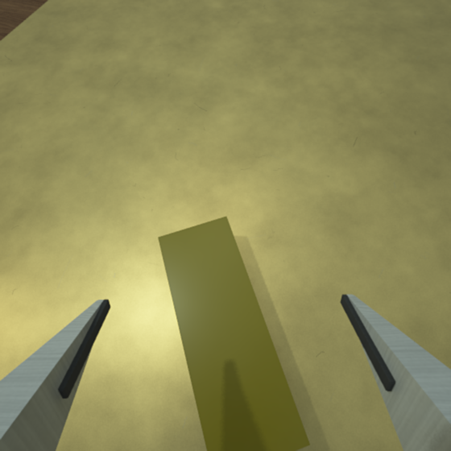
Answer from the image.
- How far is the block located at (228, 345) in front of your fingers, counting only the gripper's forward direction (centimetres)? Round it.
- 4 centimetres
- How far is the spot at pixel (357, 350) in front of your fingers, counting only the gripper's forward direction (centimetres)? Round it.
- 6 centimetres
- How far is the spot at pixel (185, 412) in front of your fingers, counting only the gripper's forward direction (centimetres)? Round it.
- 3 centimetres
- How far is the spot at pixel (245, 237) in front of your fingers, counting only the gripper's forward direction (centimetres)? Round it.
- 14 centimetres
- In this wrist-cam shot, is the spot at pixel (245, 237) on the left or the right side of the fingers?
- right
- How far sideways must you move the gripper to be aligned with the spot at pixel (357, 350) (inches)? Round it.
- right by 4 inches
